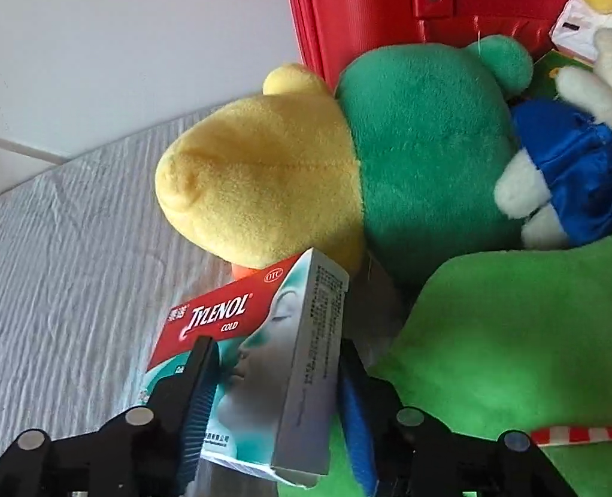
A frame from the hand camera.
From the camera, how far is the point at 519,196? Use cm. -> I'd estimate 11.9 centimeters.
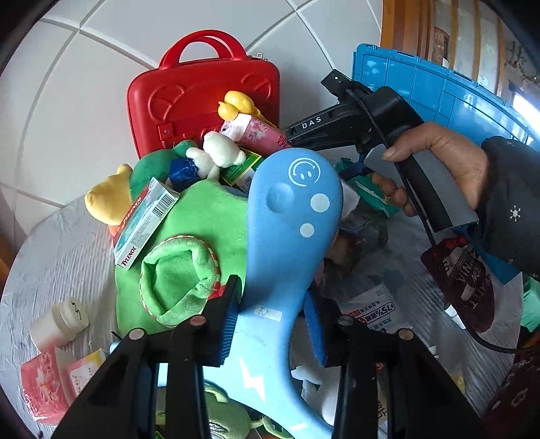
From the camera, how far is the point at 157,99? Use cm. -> I'd estimate 24.1 centimeters.
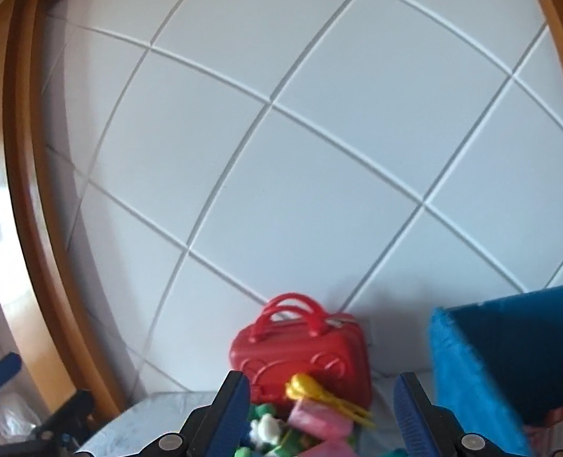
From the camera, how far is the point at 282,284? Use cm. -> I'd estimate 79.1 centimeters.
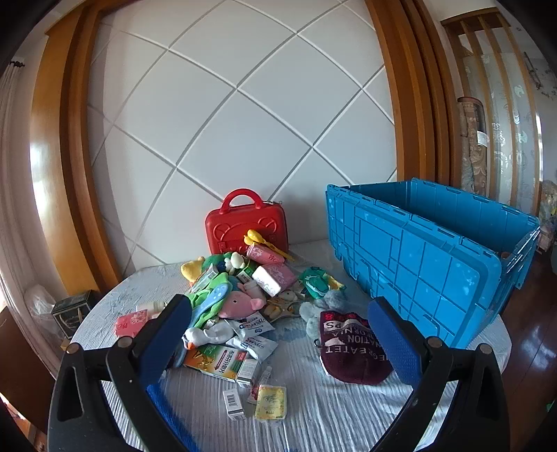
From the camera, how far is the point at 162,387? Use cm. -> I'd estimate 33.9 centimeters.
